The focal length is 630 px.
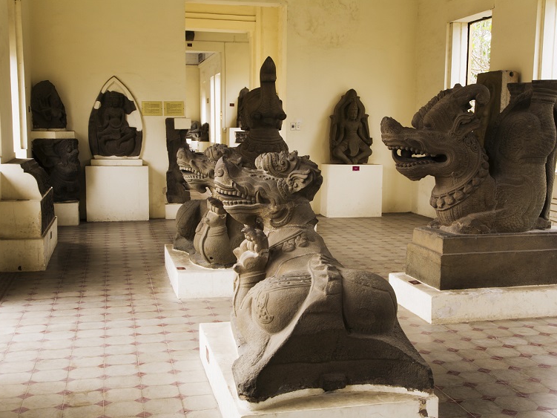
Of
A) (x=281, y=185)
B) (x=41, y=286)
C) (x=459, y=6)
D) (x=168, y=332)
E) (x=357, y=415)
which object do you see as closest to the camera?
(x=357, y=415)

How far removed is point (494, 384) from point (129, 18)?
8.84m

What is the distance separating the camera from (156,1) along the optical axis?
1065cm

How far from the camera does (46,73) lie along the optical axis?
34.2ft

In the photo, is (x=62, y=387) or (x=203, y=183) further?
(x=203, y=183)

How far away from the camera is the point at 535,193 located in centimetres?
531

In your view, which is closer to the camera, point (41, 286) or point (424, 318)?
point (424, 318)

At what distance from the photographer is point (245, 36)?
61.8ft

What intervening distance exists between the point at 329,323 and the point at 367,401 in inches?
15.6

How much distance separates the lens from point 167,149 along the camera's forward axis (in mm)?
10947

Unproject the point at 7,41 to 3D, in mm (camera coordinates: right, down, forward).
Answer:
(-3425, -2115, 7948)

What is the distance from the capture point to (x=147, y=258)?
7.50 meters

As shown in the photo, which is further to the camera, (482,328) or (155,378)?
(482,328)

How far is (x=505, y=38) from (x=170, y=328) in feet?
22.2

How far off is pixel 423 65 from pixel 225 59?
27.8ft

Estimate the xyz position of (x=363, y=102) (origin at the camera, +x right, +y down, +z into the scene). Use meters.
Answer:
(1.56, -1.96, 11.59)

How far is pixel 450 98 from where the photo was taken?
519cm

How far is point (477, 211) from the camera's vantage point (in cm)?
530

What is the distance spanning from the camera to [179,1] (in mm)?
10731

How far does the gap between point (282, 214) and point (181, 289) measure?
247 centimetres

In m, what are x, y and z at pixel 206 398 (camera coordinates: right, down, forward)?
(-0.42, 1.10, 3.66)

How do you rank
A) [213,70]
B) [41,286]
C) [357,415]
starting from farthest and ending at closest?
[213,70] → [41,286] → [357,415]

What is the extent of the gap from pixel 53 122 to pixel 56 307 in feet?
18.1
